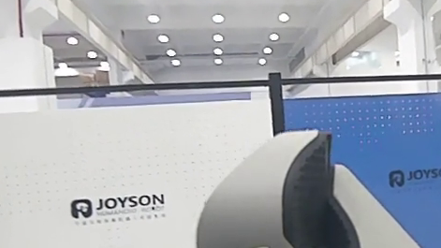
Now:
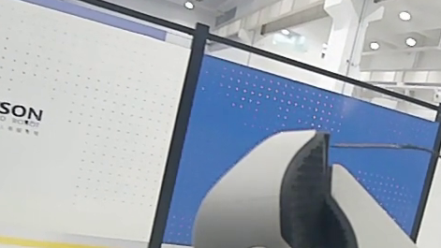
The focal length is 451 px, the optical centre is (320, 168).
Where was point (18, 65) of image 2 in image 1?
[132, 162]
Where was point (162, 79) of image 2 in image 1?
[254, 134]
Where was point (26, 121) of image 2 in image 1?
[153, 207]
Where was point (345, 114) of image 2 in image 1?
[436, 111]
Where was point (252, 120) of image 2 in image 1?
[346, 145]
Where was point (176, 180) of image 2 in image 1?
hidden
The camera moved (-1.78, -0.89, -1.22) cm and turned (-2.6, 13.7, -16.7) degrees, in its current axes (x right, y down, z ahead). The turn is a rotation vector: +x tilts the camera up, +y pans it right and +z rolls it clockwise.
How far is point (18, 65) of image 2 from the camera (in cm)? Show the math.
Match in image 1: (132, 162)
Lens distortion: too large to triangulate
Depth by eye ≈ 173.0 cm
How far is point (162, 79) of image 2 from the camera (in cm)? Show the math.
Match in image 1: (254, 134)
Lens distortion: small
Corrected for the turn = (254, 134) rotated by (2.6, -13.7, 16.7) degrees = (155, 76)
Parallax in x = 155 - 162 = -7 px, too small to triangulate
Depth by eye ≈ 197.8 cm
